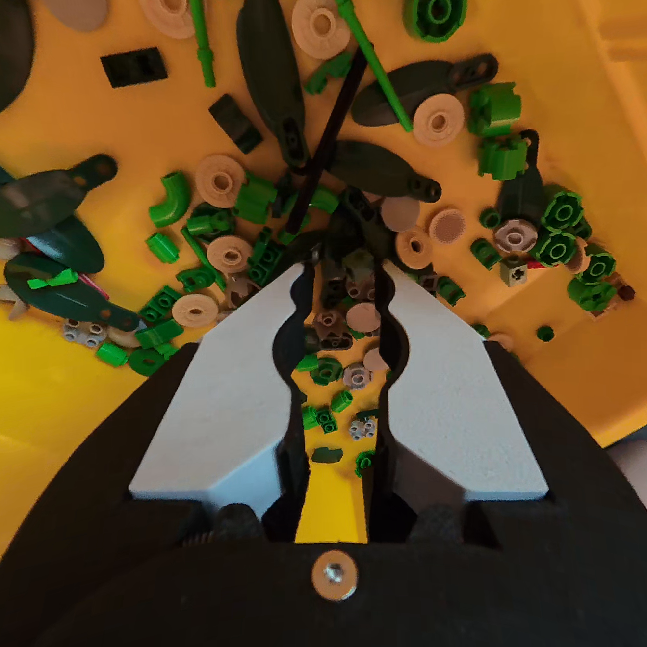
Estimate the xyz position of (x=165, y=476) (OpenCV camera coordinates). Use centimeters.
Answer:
(-2.6, 2.5, 6.9)

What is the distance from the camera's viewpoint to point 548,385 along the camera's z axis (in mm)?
186

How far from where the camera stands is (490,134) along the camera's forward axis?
0.400ft

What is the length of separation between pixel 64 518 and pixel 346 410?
0.517 ft

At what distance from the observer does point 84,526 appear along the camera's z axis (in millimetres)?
64

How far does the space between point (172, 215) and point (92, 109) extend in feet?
0.123

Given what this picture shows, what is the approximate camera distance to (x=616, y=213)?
0.130 meters

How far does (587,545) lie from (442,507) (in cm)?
2.0

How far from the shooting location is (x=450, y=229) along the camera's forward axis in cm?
15.2

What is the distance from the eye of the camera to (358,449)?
0.760 feet

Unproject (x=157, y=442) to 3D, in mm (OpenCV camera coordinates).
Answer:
(-29, 21, 75)

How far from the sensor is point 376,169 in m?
0.134

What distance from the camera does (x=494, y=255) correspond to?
0.158m

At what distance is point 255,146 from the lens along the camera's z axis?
12.8 cm

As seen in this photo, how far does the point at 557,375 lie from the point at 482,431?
0.140m

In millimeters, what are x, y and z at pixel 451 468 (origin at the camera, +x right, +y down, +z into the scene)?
(22, 24, 67)
